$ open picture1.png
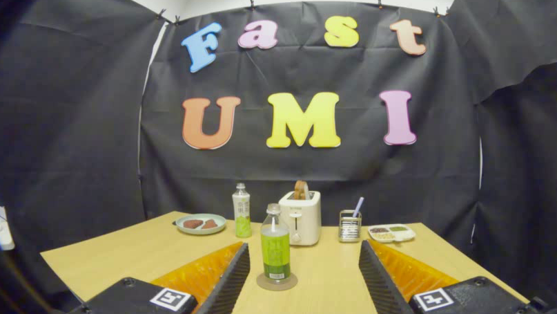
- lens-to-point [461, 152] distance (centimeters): 74.5
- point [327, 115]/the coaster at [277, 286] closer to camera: coaster at [277, 286]
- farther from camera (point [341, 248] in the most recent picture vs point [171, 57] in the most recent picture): point [171, 57] in the most recent picture
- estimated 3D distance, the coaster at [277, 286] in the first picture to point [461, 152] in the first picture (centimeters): 95.4
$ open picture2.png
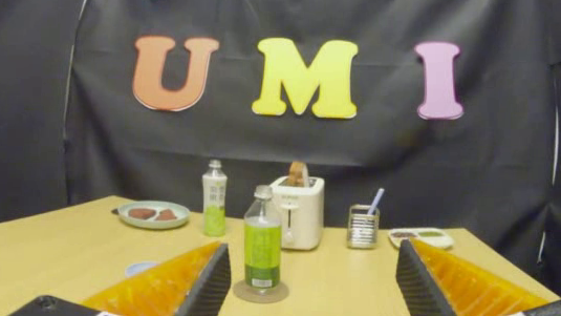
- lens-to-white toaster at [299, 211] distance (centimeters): 76.9
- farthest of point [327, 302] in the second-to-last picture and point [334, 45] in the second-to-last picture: point [334, 45] in the second-to-last picture
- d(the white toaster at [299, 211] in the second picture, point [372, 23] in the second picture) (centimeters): 74.0
